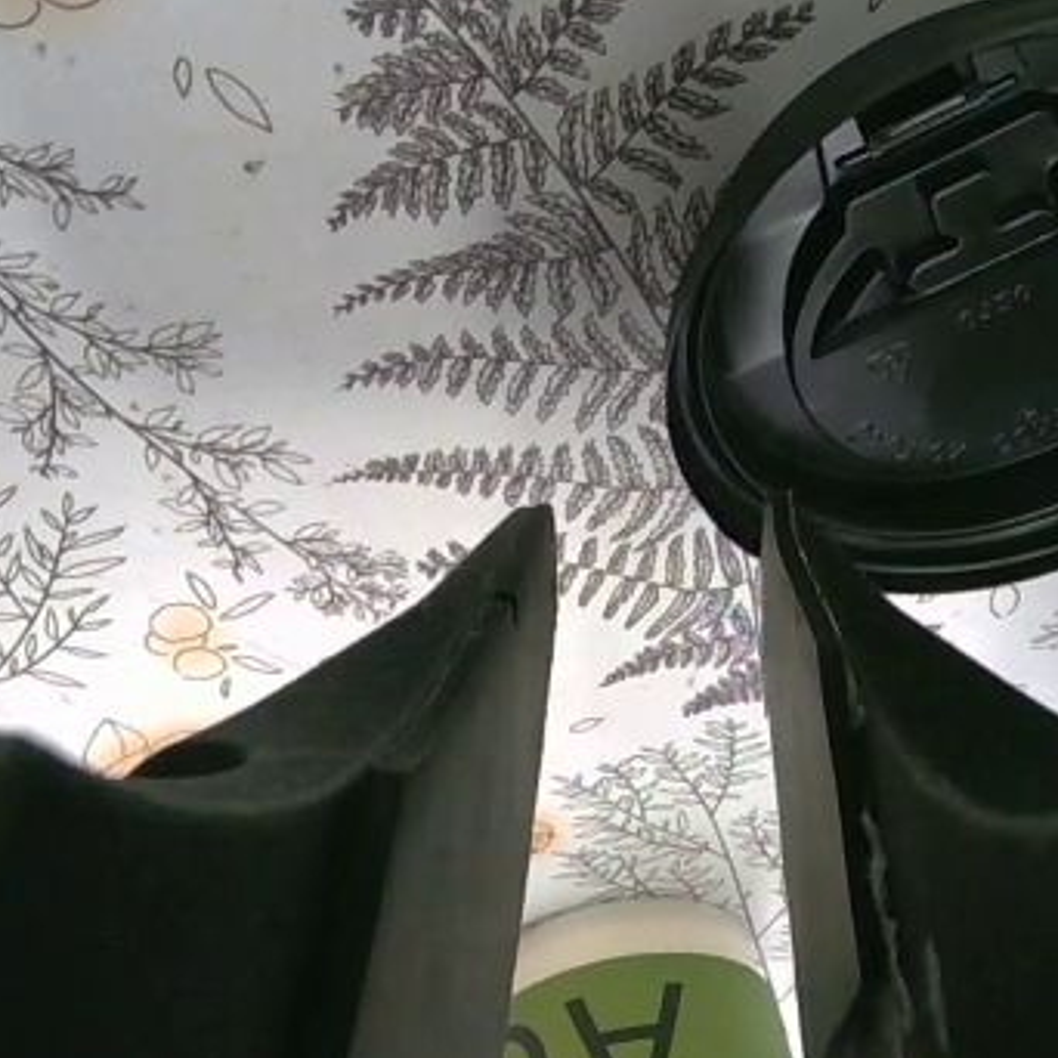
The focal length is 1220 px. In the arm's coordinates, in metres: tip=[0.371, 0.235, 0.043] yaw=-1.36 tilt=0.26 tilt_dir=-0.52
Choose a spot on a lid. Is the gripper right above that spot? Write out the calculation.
Lid: pixel (1044, 264)
Spot straight below the gripper: (625, 386)
Offset right in the picture: about 0.056 m
Offset up in the picture: about 0.018 m
Picture right, in the arm's axes = (cos(yaw), sin(yaw)) = (cos(-1.36), sin(-1.36)) = (0.209, -0.978)
Picture up, in the arm's axes = (-sin(yaw), cos(yaw)) = (0.978, 0.209)
Move = offset right * picture right + offset up * picture up = 0.056 * (0.209, -0.978) + 0.018 * (0.978, 0.209) = (0.029, -0.051) m
Target = tip + move = (0.371, 0.235) + (0.029, -0.051) = (0.400, 0.184) m
Distance to move = sqrt(0.029^2 + (-0.051)^2) = 0.059 m
Lined up (within 0.02 m)? 0.059 >= 0.02, so no
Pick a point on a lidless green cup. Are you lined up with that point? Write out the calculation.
Lidless green cup: pixel (645, 1000)
Spot straight below the gripper: (625, 386)
Offset right in the picture: about -0.002 m
Offset up in the picture: about -0.149 m
Picture right, in the arm's axes = (cos(yaw), sin(yaw)) = (cos(-1.36), sin(-1.36)) = (0.209, -0.978)
Picture up, in the arm's axes = (-sin(yaw), cos(yaw)) = (0.978, 0.209)
Move = offset right * picture right + offset up * picture up = -0.002 * (0.209, -0.978) + (-0.149) * (0.978, 0.209) = (-0.146, -0.029) m
Target = tip + move = (0.371, 0.235) + (-0.146, -0.029) = (0.225, 0.206) m
Distance to move = sqrt((-0.146)^2 + (-0.029)^2) = 0.149 m
Lined up (within 0.02 m)? 0.149 >= 0.02, so no
